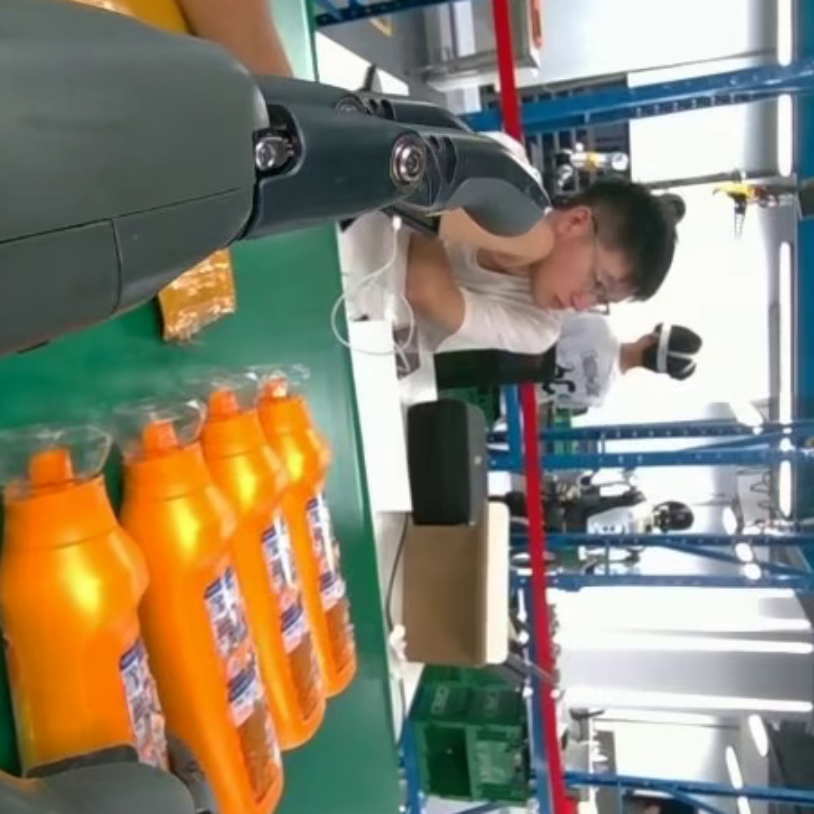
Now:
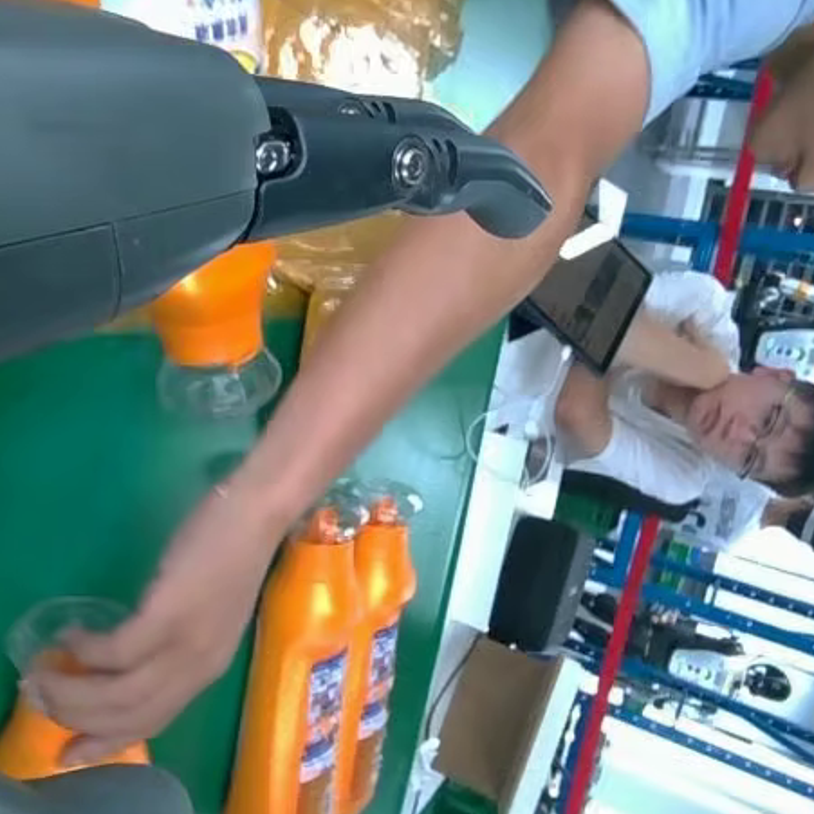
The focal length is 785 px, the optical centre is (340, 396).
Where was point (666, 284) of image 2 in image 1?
hidden
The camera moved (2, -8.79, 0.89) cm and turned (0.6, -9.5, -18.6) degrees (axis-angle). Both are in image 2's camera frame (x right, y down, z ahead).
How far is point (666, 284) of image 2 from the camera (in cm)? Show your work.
Match in image 1: hidden, so can't triangulate
Depth by eye ≈ 113.1 cm
